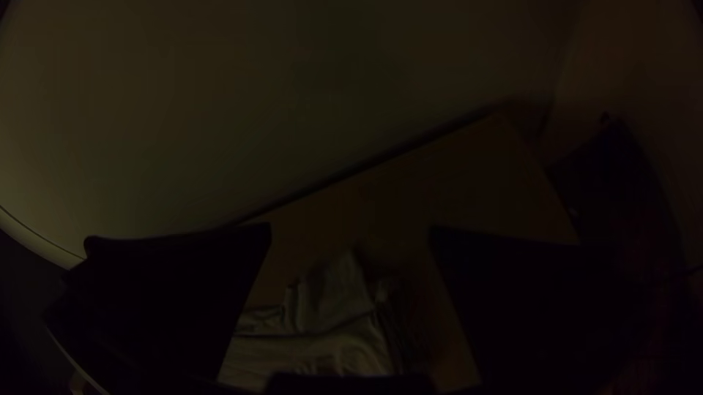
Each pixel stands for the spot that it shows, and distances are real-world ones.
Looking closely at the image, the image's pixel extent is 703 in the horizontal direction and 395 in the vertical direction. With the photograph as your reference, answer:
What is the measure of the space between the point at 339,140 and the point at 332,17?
226mm

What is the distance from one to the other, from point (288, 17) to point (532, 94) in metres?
0.56

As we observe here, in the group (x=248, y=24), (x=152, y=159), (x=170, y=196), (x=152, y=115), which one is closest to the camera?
(x=248, y=24)

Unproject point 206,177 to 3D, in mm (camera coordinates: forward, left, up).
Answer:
(430, 278, -20)

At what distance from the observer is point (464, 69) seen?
384mm

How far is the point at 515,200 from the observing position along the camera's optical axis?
345 millimetres

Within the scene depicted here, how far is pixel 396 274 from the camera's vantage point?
367 millimetres

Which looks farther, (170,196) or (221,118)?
(170,196)

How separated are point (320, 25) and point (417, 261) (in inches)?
14.29

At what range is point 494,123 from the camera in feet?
1.38

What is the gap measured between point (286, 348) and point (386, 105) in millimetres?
462

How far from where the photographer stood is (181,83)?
0.27 metres

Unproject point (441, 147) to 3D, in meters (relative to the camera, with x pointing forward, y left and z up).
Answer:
(0.443, -0.169, 0.036)

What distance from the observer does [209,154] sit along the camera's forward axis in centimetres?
38.7

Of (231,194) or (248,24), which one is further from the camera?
(231,194)

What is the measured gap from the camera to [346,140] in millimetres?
454

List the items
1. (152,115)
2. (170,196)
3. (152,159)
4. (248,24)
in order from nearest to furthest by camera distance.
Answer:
(248,24)
(152,115)
(152,159)
(170,196)

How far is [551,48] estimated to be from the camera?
37.0cm

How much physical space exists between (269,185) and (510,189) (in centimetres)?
45.6

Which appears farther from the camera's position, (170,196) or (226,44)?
(170,196)

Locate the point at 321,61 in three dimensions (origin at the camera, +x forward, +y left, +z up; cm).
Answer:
(31.4, 3.9, 14.1)

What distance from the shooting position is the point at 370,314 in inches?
13.11

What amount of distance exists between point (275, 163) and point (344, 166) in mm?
141
